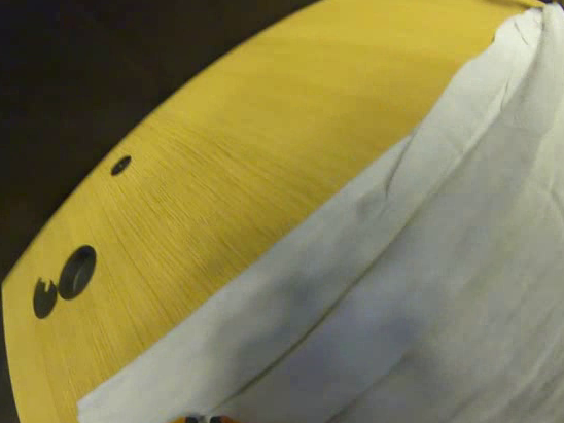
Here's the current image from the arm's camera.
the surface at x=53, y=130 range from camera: 241 mm
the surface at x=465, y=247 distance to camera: 129 mm
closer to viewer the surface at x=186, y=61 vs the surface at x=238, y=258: The surface at x=238, y=258
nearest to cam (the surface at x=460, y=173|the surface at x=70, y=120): The surface at x=460, y=173
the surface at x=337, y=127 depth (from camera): 203 mm
